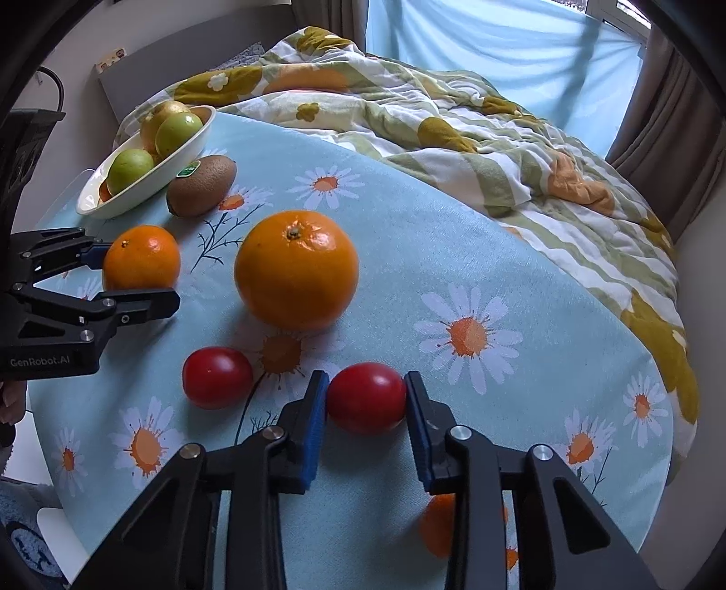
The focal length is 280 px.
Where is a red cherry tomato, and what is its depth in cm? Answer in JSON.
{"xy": [366, 396], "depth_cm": 10.0}
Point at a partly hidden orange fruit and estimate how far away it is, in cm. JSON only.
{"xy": [296, 265], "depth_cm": 10.4}
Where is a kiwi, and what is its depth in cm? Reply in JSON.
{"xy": [193, 195], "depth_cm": 15.9}
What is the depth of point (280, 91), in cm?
61.5
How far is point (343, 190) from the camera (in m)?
0.190
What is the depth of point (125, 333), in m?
0.137
